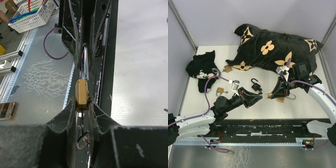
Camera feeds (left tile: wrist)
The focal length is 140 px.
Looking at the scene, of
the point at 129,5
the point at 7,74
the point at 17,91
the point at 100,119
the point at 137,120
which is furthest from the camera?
the point at 7,74

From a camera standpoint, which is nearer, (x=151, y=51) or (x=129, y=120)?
(x=129, y=120)

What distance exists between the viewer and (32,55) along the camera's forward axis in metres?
0.729

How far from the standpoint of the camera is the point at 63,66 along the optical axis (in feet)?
1.872

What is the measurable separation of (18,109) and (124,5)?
24.90 inches

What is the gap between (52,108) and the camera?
0.492 meters

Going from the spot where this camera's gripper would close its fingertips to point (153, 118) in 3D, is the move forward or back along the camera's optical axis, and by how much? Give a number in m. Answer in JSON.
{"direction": "forward", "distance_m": 0.183}

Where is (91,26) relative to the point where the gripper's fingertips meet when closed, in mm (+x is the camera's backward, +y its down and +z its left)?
(-20, -89, -11)

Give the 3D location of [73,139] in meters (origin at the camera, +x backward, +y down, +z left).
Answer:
(-0.080, 0.032, 0.006)

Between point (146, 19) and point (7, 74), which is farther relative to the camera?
point (7, 74)

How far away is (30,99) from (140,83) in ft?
1.414

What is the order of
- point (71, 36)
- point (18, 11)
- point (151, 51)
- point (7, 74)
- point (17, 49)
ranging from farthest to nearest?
1. point (18, 11)
2. point (17, 49)
3. point (7, 74)
4. point (151, 51)
5. point (71, 36)

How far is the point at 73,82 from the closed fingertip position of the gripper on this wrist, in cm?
35.5

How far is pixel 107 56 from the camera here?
19.46 inches

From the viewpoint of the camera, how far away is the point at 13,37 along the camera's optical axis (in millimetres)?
3027

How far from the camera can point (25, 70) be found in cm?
68.7

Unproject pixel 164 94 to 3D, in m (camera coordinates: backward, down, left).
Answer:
(-0.346, 0.028, -0.205)

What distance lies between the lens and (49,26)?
2.584 feet

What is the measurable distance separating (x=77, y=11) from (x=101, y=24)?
0.110 ft

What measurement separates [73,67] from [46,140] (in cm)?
51.0

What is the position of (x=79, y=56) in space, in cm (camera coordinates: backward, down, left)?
(-16.0, -3.2, 0.5)

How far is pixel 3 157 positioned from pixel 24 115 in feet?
1.868

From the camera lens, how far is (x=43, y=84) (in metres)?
0.573

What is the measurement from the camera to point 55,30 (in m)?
0.215

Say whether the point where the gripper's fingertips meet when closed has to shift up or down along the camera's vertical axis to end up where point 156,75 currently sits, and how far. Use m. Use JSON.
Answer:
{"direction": "up", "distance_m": 0.042}

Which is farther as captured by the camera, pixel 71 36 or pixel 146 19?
pixel 146 19

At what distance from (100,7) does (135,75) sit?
28.3 cm
